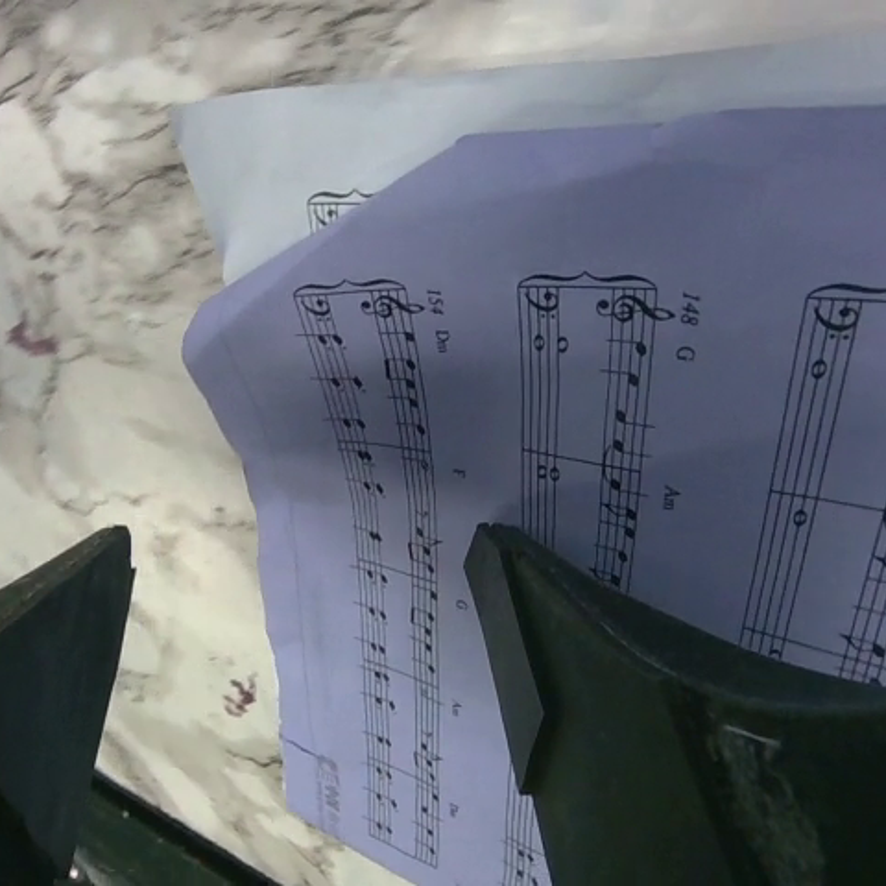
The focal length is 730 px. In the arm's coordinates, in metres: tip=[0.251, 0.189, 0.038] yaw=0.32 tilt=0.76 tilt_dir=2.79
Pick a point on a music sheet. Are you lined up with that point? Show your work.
Music sheet: pixel (632, 342)
Where the gripper would land if it went straight down: (371, 499)
Gap right in the picture ~ 0.052 m
Gap up in the picture ~ 0.045 m
Picture right, in the arm's axes = (cos(yaw), sin(yaw)) = (cos(0.32), sin(0.32)) = (0.949, 0.315)
Picture up, in the arm's axes = (-sin(yaw), cos(yaw)) = (-0.315, 0.949)
Move = gap right * picture right + gap up * picture up = 0.052 * (0.949, 0.315) + 0.045 * (-0.315, 0.949) = (0.035, 0.059) m
Target = tip + move = (0.251, 0.189) + (0.035, 0.059) = (0.286, 0.248) m
Length of the move = sqrt(0.035**2 + 0.059**2) = 0.069 m
Lined up (within 0.02 m)? 0.069 >= 0.02, so no
